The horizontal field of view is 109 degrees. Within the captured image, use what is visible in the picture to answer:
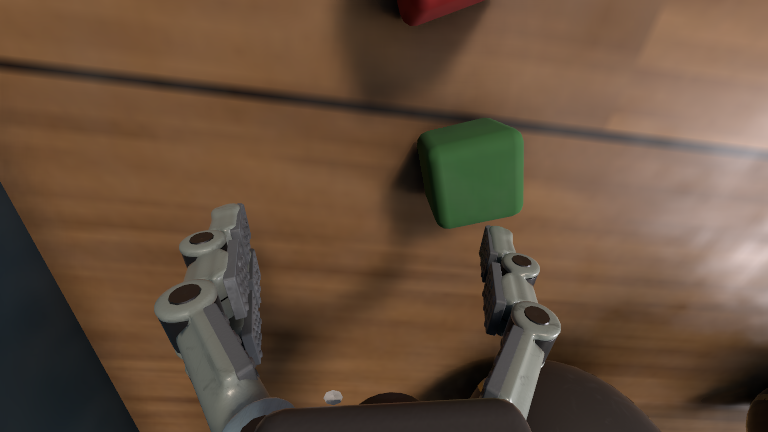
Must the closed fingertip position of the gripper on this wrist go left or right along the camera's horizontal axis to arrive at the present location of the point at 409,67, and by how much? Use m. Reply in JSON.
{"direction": "right", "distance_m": 0.024}

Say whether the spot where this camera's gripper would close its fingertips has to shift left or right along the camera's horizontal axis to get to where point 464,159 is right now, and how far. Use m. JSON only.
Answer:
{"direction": "right", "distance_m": 0.051}

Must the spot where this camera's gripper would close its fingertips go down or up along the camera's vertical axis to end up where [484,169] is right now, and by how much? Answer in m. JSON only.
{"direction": "up", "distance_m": 0.039}

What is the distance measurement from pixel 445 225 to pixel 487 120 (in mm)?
73

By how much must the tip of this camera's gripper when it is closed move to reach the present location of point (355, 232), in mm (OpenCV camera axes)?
(-17, 1, 90)

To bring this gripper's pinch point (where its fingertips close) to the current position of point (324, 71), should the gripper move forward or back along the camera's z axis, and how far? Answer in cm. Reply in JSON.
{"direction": "forward", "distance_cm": 3.4}

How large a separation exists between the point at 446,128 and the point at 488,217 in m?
0.065

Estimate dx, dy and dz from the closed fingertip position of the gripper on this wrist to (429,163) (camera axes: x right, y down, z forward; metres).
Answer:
(0.033, -0.042, 0.010)

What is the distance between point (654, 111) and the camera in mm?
194

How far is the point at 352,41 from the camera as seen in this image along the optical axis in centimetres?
17.2

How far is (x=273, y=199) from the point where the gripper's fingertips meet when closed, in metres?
0.113

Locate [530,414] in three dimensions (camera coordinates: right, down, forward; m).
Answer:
(0.118, 0.160, 0.222)

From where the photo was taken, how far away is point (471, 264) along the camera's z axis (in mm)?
254

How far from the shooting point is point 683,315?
0.290 metres

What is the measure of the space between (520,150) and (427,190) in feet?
0.199

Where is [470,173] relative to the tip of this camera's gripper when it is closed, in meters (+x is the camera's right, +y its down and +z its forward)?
(0.056, -0.037, 0.010)

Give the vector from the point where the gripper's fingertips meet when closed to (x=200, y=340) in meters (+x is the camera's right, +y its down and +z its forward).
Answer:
(-0.038, 0.018, -0.077)

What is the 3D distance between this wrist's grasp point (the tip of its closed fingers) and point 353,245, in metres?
0.099

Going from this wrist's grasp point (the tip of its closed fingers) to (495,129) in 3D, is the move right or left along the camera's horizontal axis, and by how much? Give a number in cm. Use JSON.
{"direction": "right", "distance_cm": 7.0}

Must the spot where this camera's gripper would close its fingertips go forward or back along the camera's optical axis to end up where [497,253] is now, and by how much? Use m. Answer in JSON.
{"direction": "back", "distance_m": 0.022}
